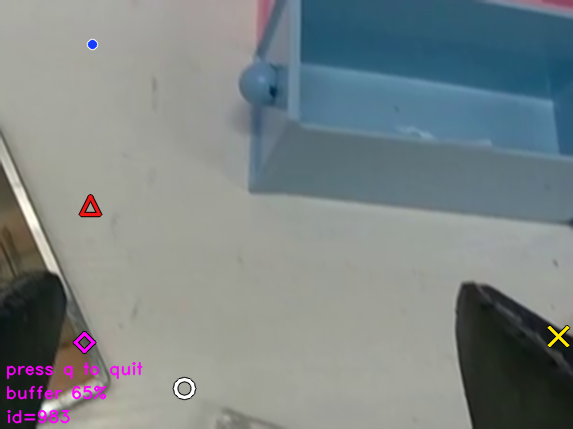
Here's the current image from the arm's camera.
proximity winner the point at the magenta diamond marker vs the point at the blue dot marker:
the point at the magenta diamond marker
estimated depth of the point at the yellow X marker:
11.1 centimeters
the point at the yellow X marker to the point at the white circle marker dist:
21.7 centimeters
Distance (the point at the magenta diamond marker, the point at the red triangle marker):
6.0 centimeters
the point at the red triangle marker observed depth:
32.1 centimeters
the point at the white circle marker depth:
30.5 centimeters
